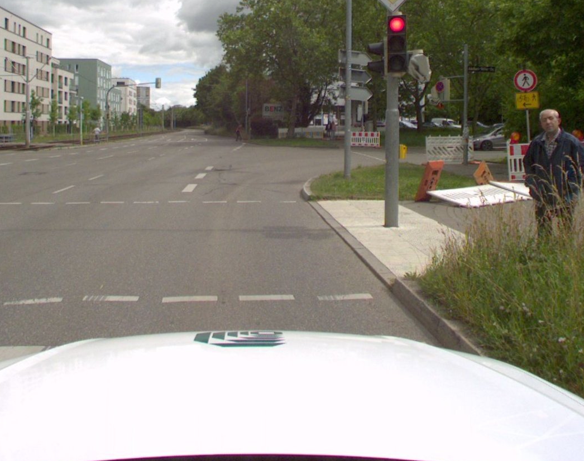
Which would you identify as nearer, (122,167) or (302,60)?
(122,167)

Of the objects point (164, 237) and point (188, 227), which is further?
point (188, 227)

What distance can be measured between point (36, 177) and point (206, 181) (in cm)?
569

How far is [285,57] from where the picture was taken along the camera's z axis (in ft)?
150

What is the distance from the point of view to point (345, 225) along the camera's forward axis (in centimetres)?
831

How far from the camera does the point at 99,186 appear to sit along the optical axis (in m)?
13.3

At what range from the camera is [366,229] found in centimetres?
800

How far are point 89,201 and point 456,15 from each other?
32422 millimetres

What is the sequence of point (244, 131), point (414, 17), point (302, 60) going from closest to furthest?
point (414, 17)
point (302, 60)
point (244, 131)

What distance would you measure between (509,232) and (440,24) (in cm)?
3271

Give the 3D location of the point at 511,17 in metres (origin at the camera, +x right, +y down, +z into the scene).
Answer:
(6.58, -6.38, 16.36)

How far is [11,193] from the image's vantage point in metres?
12.1

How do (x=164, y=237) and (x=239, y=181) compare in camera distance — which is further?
(x=239, y=181)

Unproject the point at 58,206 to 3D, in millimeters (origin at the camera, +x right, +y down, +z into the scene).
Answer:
(-4559, -417, 10150)

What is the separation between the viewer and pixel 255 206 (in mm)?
10443

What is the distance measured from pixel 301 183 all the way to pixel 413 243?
7.25 meters

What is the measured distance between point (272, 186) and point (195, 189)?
2.02 m

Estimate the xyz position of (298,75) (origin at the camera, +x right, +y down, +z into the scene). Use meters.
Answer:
(0.46, -13.14, 45.73)

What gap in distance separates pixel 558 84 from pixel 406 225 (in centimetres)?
1524

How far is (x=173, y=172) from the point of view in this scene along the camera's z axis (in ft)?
56.5

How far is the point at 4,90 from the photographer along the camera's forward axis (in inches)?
2756

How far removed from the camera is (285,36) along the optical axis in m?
41.0

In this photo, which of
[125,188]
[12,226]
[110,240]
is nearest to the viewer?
[110,240]
